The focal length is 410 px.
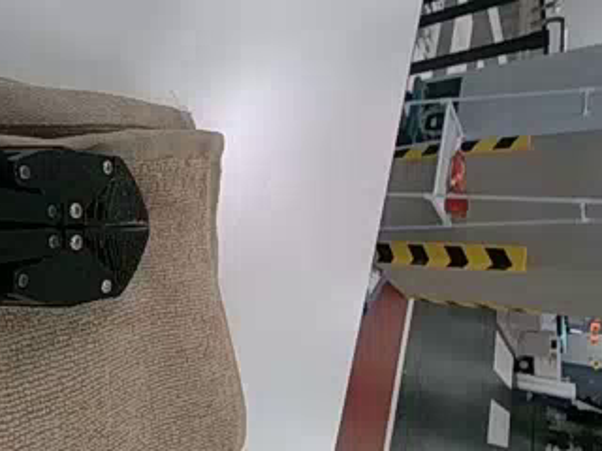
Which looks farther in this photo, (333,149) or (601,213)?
(601,213)

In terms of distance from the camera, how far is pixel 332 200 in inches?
16.02

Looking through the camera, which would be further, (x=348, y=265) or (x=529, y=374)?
(x=529, y=374)

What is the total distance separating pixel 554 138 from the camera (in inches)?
79.93

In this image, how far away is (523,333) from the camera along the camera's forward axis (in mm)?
7237

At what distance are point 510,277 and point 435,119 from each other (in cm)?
101.8

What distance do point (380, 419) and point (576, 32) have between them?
5.225m

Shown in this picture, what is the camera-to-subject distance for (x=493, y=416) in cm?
566.0

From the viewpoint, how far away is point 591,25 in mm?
5020

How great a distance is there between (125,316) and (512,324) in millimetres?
7001

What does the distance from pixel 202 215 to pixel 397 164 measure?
230.3 centimetres

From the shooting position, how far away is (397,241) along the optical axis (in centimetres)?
219.1

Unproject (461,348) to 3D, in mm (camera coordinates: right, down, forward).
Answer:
(1615, 1242, 4175)

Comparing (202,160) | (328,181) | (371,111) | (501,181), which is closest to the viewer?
(202,160)

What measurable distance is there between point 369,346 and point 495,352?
4.158 m

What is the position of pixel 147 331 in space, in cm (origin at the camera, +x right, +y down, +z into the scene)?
(-8.5, 5.9, 22.2)

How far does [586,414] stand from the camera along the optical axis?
1023.5cm

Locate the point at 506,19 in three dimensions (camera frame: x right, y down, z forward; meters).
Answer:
(2.167, -2.176, 4.354)

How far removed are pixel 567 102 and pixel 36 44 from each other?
2.329 m

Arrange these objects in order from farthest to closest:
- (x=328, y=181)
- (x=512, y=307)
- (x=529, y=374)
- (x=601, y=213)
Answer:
(x=529, y=374) → (x=512, y=307) → (x=601, y=213) → (x=328, y=181)

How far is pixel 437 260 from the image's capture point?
208.2 centimetres

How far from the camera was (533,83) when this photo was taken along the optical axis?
225.7 cm

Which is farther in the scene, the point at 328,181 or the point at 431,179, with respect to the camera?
the point at 431,179
